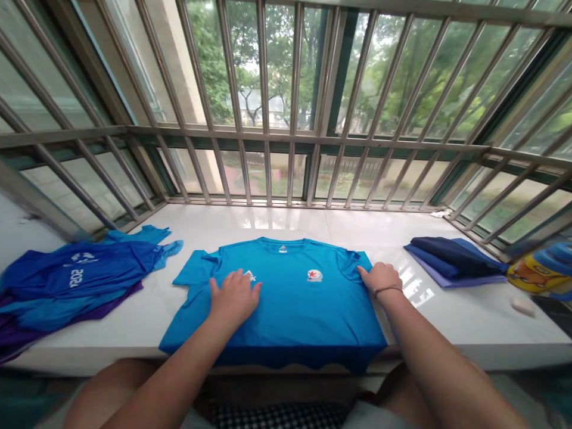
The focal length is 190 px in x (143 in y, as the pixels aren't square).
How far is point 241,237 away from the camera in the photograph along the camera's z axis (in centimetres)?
110.0

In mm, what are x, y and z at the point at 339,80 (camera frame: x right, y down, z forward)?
(181, -598, 583)

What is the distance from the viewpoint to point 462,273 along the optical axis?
559 mm

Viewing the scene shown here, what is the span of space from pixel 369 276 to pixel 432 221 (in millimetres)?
674

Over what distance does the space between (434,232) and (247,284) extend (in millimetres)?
907

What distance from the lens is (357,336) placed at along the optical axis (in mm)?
428

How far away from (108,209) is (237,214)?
1497 millimetres

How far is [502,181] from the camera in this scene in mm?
639

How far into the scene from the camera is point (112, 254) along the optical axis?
2.063 ft

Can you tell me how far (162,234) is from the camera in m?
0.76

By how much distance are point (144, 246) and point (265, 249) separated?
0.41m

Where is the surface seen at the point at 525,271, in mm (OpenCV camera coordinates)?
(741, 235, 513)

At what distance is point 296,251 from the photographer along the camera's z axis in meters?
0.68

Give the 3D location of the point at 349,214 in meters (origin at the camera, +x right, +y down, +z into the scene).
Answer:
(0.354, -0.003, 0.988)

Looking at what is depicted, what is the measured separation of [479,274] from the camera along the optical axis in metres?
0.56

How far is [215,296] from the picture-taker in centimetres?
47.4
